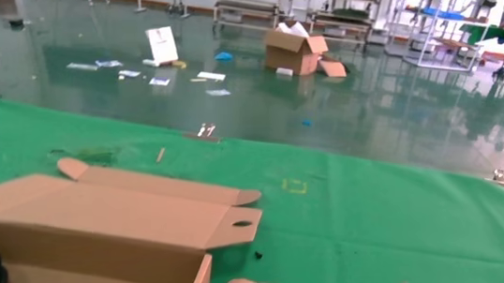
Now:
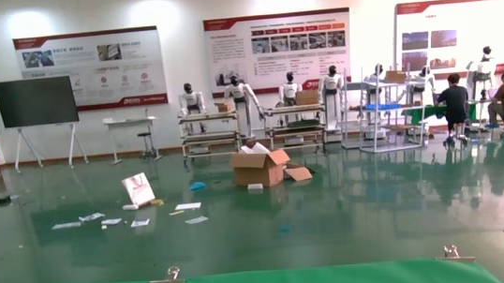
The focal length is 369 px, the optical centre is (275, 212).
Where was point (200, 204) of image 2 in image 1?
[223, 77]
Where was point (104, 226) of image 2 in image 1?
[121, 76]
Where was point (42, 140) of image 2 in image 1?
out of view
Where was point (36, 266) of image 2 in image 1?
[48, 102]
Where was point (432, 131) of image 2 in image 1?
[485, 57]
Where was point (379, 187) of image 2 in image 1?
[410, 105]
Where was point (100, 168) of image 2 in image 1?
[121, 12]
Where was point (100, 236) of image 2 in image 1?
[115, 87]
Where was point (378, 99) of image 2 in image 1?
[440, 4]
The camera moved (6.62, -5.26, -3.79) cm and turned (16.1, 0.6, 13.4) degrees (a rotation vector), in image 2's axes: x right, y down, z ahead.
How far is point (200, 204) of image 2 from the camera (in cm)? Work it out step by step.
In image 1: (223, 77)
Lens distortion: small
Corrected for the turn = (223, 77) rotated by (-16.1, -0.6, -13.4) degrees = (205, 200)
Parallax in x = 205 - 200 = 5 px, too small to triangulate
Estimated depth ≈ 404.1 cm
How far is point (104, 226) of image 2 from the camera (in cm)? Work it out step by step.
In image 1: (121, 76)
Lens distortion: small
Corrected for the turn = (121, 76) rotated by (-16.1, -0.6, -13.4) degrees = (109, 221)
Parallax in x = 109 - 104 = 5 px, too small to triangulate
Estimated depth ≈ 362.7 cm
